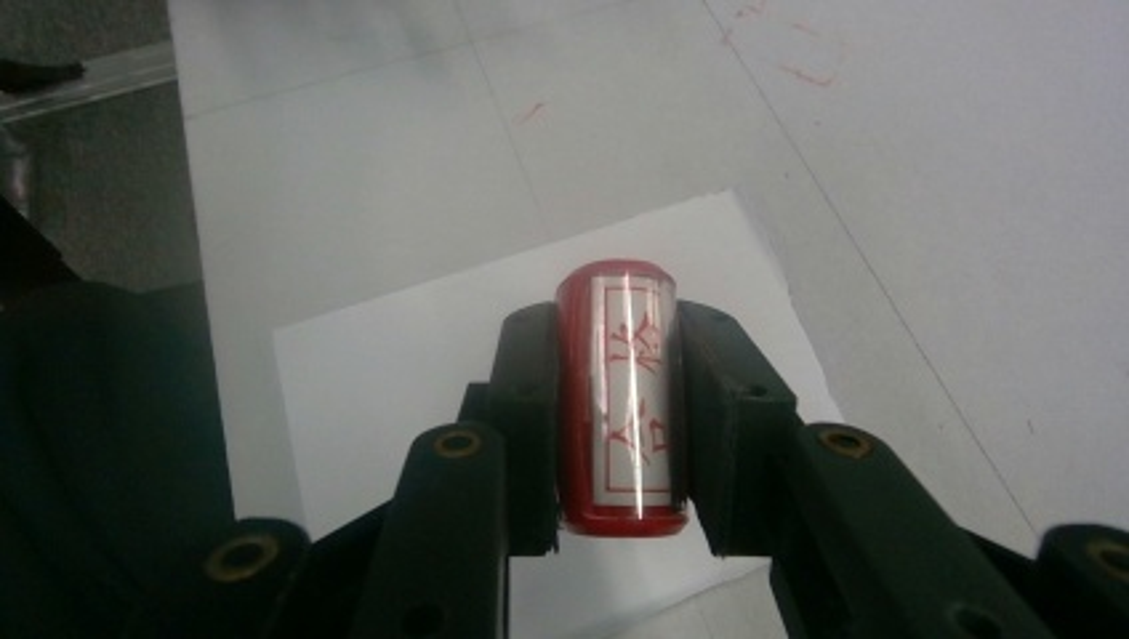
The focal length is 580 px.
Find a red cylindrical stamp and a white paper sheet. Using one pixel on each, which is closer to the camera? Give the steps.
Red cylindrical stamp: at (621, 416), depth ≈ 8.6 cm
White paper sheet: at (382, 360), depth ≈ 16.8 cm
Comparison: 8.6 < 16.8
Answer: red cylindrical stamp
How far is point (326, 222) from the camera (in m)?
0.187
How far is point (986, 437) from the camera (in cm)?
16.1
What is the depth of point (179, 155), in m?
0.844
